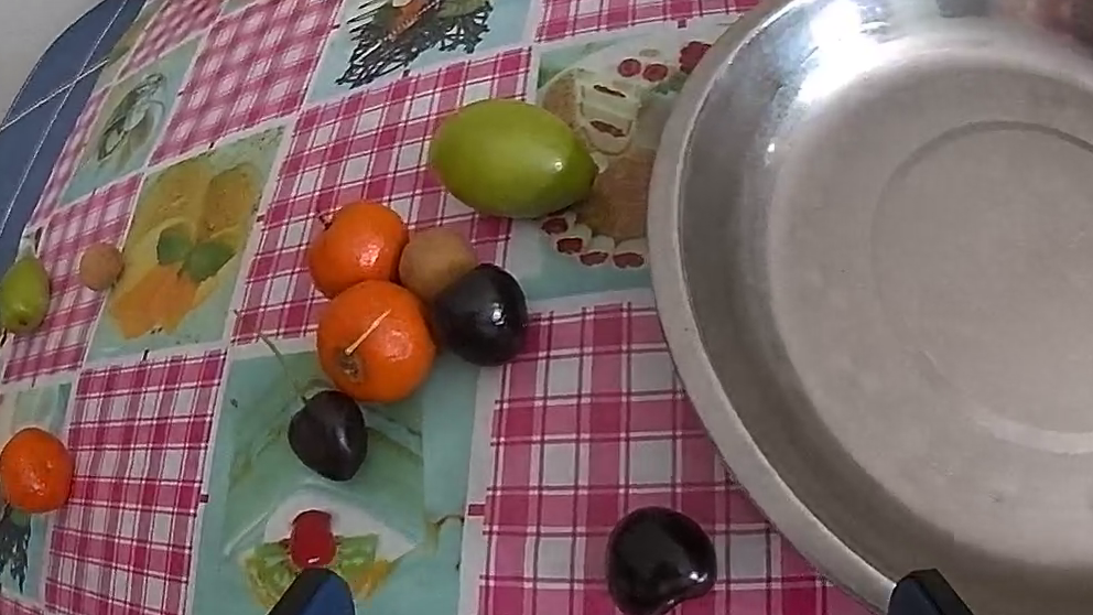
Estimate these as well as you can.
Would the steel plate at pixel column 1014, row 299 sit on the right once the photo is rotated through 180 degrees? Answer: no
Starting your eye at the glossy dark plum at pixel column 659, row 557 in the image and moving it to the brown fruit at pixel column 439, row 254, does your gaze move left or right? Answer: left
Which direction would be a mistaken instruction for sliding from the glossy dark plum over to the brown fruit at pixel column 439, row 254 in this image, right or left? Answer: right
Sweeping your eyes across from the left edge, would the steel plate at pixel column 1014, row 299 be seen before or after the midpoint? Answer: after
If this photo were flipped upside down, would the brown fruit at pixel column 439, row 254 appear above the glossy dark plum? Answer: no
